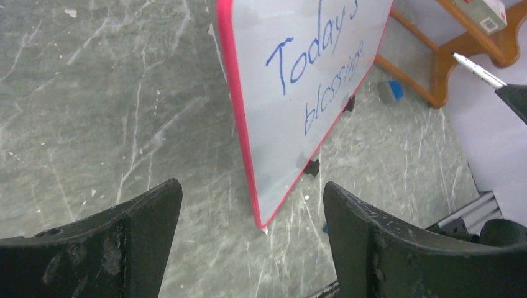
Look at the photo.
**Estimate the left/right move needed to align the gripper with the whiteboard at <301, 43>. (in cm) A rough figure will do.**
3 cm to the right

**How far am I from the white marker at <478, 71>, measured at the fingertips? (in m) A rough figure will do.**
0.34 m

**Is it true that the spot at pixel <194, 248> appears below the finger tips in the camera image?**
yes

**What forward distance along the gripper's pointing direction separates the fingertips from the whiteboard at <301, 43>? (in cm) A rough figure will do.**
11 cm

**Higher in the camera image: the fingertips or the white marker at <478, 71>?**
the white marker at <478, 71>

